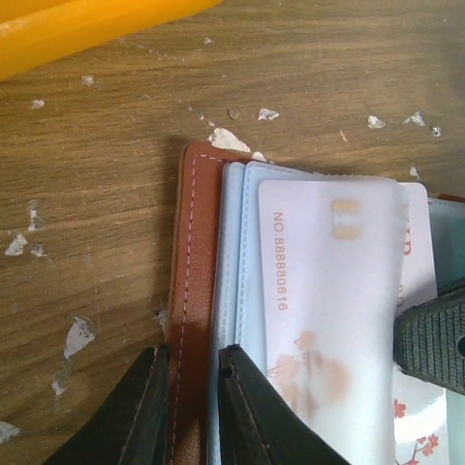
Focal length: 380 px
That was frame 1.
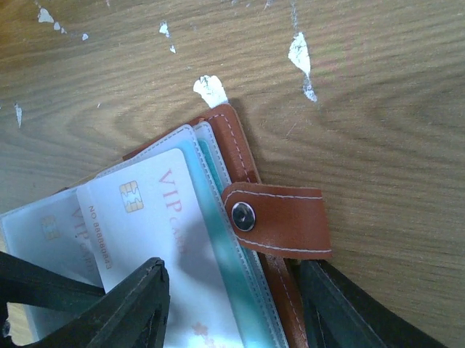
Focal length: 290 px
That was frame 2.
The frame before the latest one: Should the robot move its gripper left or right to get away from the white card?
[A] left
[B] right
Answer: A
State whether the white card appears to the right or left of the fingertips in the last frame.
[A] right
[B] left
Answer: B
